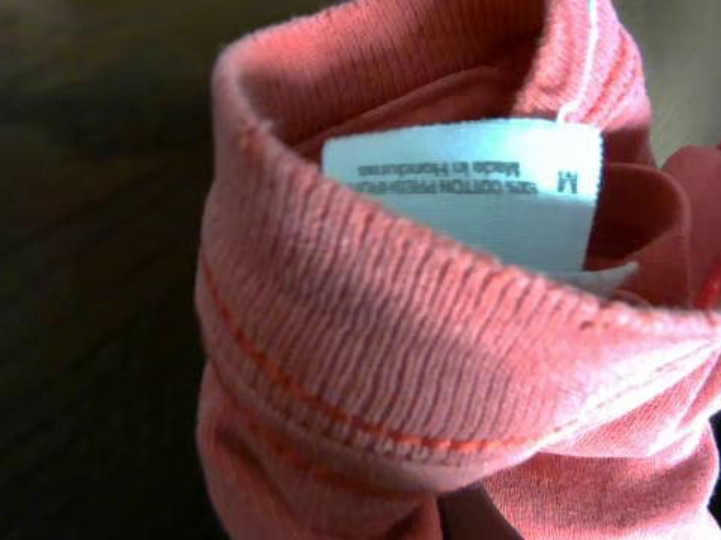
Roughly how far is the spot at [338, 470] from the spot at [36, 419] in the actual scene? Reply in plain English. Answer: The 3D distance between the spot at [338, 470] and the spot at [36, 419] comes to 4.0 cm.
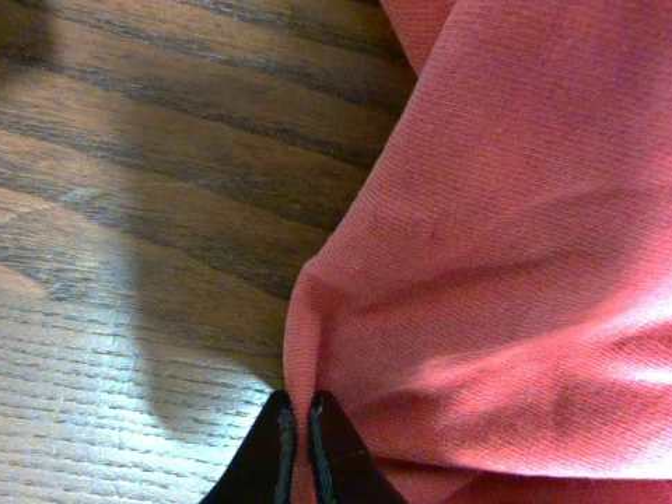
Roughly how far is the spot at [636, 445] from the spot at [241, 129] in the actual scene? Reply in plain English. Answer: The 3D distance between the spot at [636, 445] and the spot at [241, 129] comes to 11.2 cm.
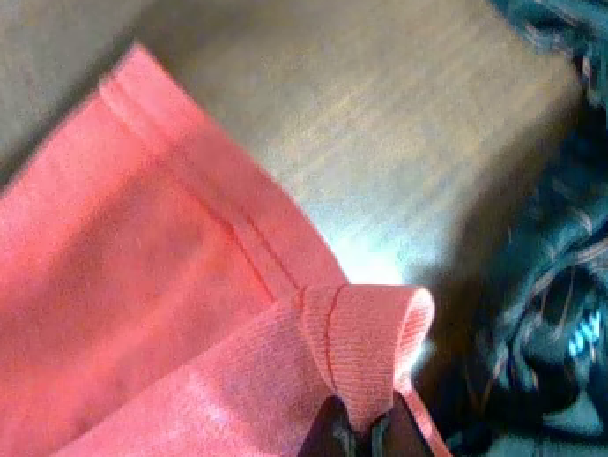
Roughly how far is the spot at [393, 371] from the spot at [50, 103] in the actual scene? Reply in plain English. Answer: The 3D distance between the spot at [393, 371] and the spot at [50, 103] comes to 15.5 cm.
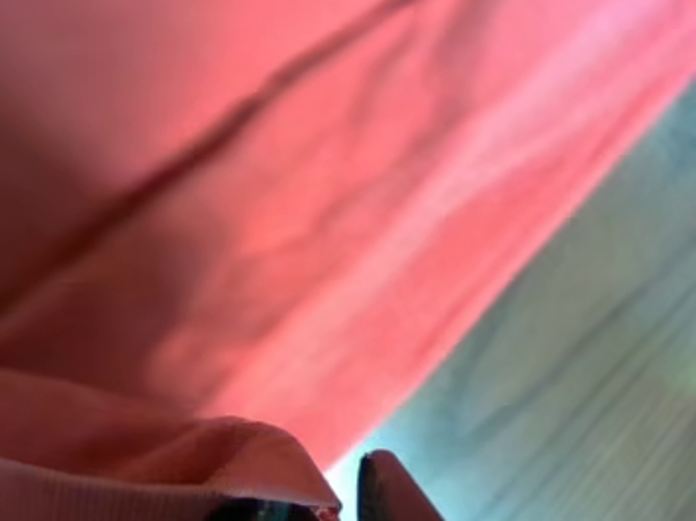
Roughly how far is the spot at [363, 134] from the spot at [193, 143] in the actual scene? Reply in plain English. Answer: The 3D distance between the spot at [363, 134] and the spot at [193, 143] comes to 3.9 cm.
